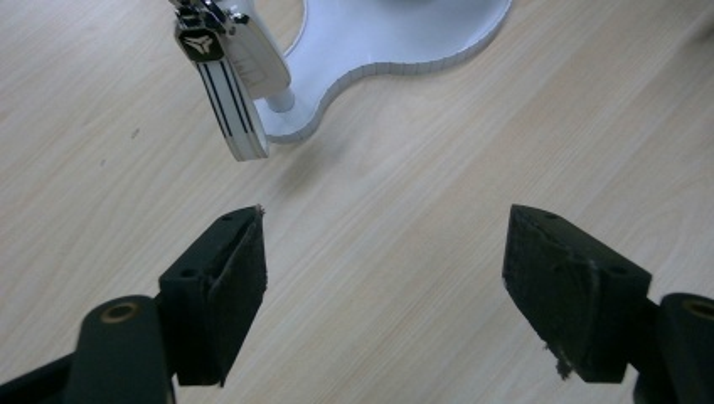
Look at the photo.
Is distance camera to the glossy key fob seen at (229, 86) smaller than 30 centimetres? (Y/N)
Y

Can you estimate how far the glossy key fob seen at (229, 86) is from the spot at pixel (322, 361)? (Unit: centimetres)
18.3 centimetres

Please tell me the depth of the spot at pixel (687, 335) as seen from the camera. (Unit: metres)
0.055 metres

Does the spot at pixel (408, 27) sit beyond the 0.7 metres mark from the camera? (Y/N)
N

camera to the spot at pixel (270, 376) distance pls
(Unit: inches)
9.8 inches

